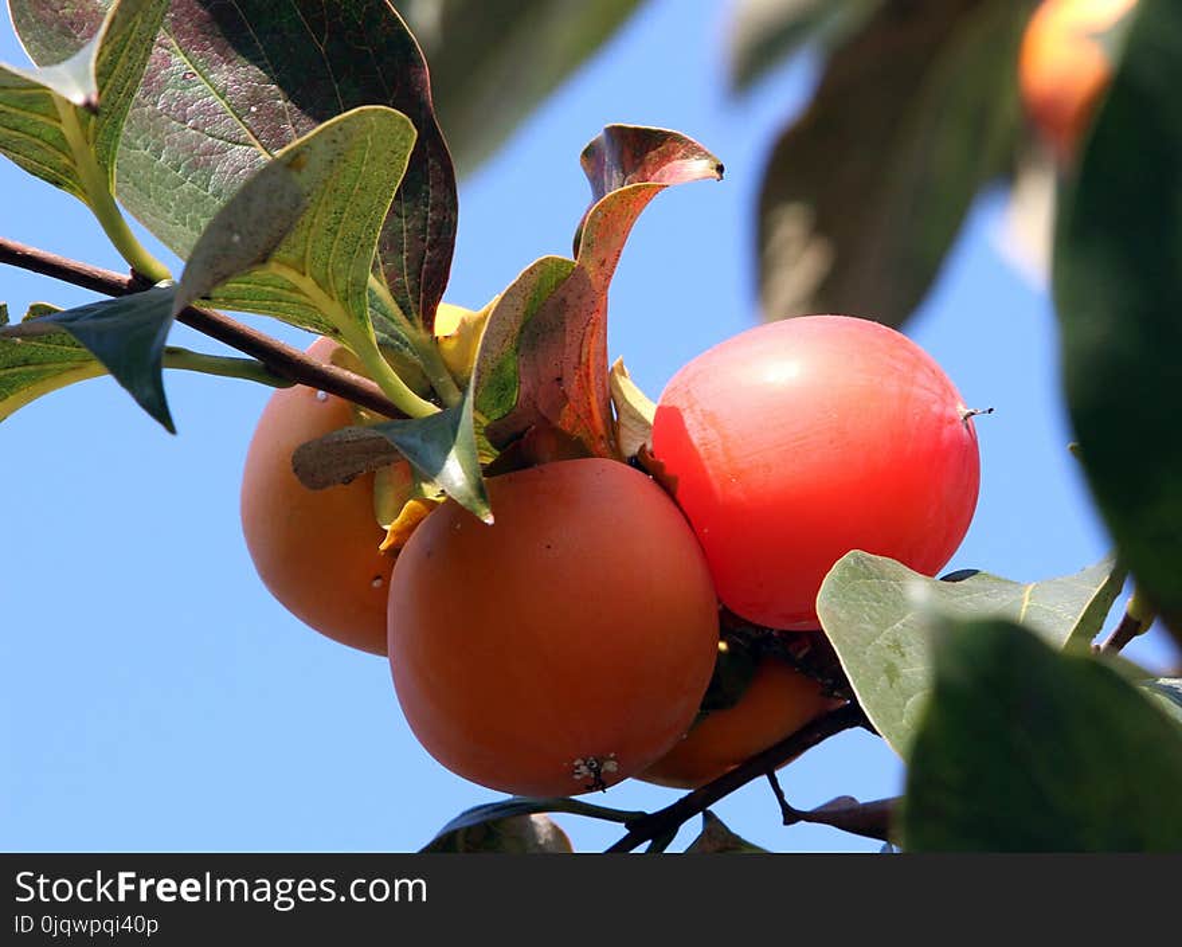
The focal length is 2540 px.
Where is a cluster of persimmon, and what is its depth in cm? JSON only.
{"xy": [629, 558], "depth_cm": 50.2}
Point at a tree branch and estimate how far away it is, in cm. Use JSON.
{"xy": [739, 775], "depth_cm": 55.9}
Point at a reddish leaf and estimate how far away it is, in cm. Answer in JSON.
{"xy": [574, 300], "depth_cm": 51.3}
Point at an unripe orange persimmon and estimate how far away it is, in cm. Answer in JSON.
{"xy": [554, 630], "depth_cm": 49.7}
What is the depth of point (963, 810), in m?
0.362
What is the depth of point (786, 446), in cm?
52.2
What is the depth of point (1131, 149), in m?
0.345
